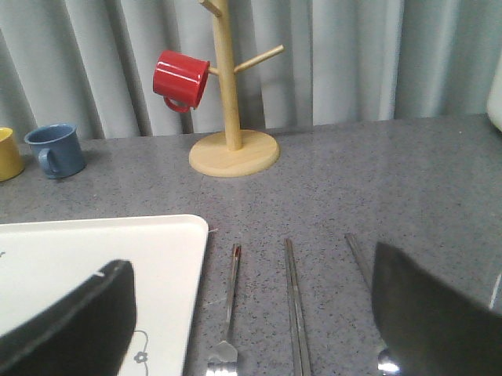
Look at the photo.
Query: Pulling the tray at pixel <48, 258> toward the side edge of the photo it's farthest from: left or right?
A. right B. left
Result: A
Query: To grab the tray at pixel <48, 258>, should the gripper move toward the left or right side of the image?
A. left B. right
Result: A
